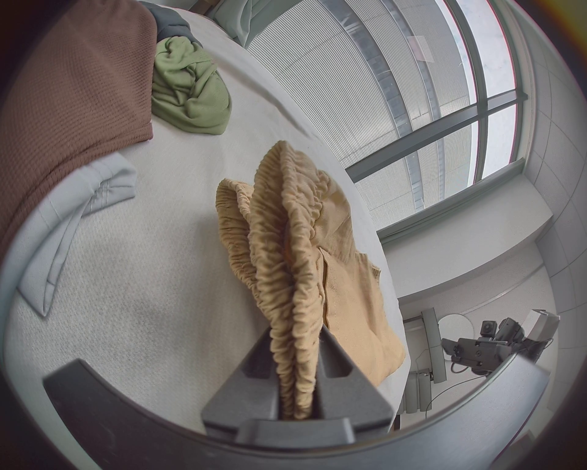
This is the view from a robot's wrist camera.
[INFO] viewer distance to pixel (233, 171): 14 centimeters.
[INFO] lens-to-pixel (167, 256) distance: 7 centimeters.
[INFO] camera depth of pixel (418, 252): 164 centimeters.
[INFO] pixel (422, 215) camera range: 160 centimeters.
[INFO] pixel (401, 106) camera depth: 87 centimeters.
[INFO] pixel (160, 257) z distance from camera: 7 centimeters.
